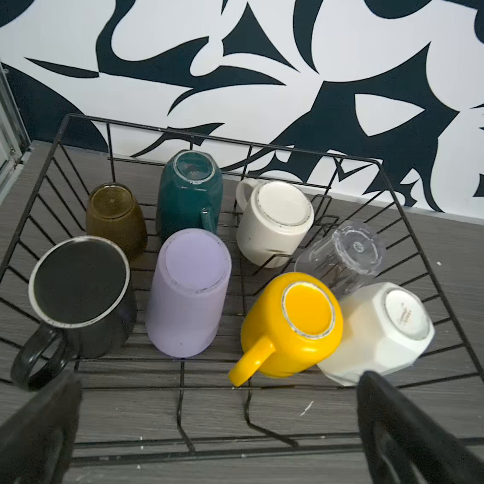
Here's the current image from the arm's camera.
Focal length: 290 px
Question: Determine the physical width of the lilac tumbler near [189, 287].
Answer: approximately 6cm

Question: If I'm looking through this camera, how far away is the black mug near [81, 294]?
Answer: approximately 24cm

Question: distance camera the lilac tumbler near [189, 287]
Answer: approximately 22cm

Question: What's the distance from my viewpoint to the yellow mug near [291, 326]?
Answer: approximately 24cm

